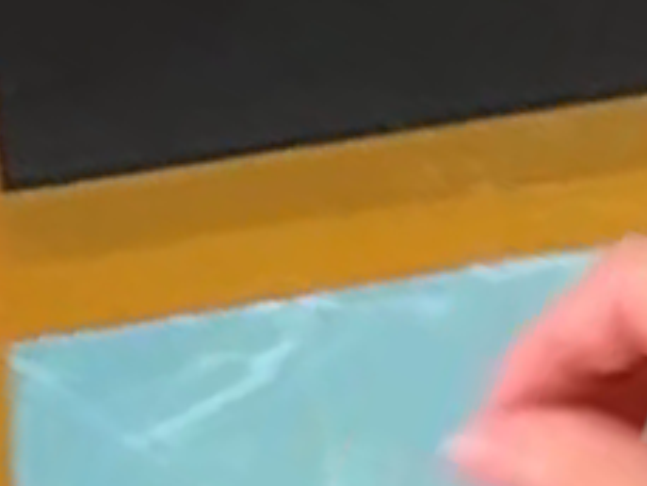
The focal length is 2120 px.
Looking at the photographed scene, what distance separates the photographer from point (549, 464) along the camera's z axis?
332 mm

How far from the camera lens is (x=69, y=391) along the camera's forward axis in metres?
0.474

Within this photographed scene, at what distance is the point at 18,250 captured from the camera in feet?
1.630

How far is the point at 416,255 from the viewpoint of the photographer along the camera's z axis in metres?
0.481

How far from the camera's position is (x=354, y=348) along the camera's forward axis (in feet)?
1.536

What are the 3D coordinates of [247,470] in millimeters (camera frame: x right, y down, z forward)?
(-16, 49, 456)

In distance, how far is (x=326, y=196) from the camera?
0.498m

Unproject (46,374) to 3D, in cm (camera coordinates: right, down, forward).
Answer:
(-6.2, 2.9, 47.8)

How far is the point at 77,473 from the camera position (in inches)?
18.16

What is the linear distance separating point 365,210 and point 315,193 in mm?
14

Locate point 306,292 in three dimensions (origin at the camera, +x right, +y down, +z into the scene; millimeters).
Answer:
(-4, 11, 480)

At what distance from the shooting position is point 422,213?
19.19 inches

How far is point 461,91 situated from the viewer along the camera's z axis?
52.2cm
